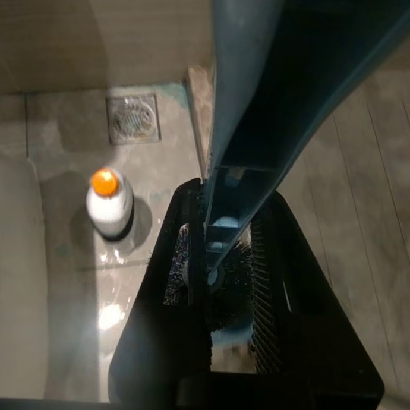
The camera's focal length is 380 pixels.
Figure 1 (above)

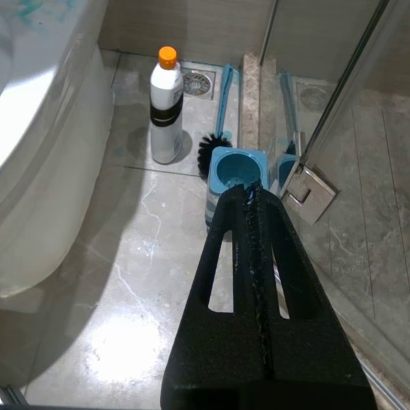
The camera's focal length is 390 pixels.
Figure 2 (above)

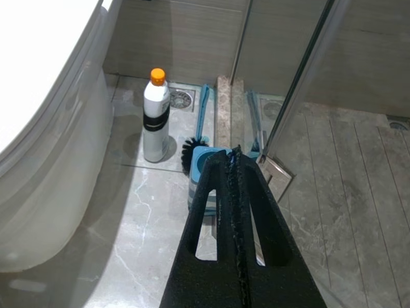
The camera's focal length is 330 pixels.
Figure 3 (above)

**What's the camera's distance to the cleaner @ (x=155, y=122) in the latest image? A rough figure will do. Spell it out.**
Eighty centimetres

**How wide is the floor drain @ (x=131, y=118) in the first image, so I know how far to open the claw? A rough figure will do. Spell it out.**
Ten centimetres

